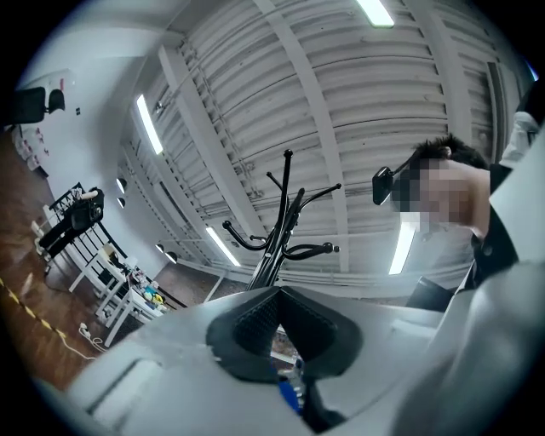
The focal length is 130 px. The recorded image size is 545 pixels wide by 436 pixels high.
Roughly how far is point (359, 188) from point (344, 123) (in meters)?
0.868

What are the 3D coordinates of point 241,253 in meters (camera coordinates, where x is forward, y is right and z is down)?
(3.613, -1.099, 0.895)

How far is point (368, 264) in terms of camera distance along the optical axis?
234.3cm

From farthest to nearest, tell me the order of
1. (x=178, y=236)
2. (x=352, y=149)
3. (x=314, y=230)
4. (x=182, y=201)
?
(x=178, y=236) → (x=182, y=201) → (x=314, y=230) → (x=352, y=149)

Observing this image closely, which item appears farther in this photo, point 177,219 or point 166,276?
point 166,276

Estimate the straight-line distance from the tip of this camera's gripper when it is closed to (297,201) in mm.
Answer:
399

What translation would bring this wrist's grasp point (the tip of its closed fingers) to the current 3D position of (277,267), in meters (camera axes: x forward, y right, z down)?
(0.168, -0.012, 0.047)

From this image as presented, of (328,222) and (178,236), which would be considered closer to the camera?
(328,222)

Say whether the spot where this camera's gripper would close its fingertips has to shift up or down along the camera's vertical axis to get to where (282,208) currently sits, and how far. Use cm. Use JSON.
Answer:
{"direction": "up", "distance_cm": 8.9}

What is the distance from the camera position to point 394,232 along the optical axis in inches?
67.82

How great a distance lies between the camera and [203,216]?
3.297 m

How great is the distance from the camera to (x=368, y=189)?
60.57 inches

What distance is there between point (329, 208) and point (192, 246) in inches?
190.88

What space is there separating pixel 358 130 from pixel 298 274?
2745 mm

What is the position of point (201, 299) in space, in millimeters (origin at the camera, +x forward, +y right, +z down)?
(3381, -2488, 2457)

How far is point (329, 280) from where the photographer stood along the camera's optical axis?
2.446 m

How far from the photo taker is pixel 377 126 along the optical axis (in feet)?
3.413

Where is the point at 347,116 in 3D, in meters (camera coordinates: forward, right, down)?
(1.109, 0.787, -1.224)

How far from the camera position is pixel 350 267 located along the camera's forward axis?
8.499ft

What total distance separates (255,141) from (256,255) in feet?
8.739

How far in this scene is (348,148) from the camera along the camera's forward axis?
1.335 metres

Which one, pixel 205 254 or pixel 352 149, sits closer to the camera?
pixel 352 149

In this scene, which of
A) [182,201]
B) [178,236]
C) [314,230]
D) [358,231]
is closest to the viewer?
[358,231]

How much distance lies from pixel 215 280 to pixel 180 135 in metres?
4.251

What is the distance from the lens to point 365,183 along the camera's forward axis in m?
1.505

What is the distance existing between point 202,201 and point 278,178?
2.149 m

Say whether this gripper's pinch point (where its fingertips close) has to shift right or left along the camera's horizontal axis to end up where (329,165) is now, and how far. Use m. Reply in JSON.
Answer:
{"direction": "right", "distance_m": 0.578}
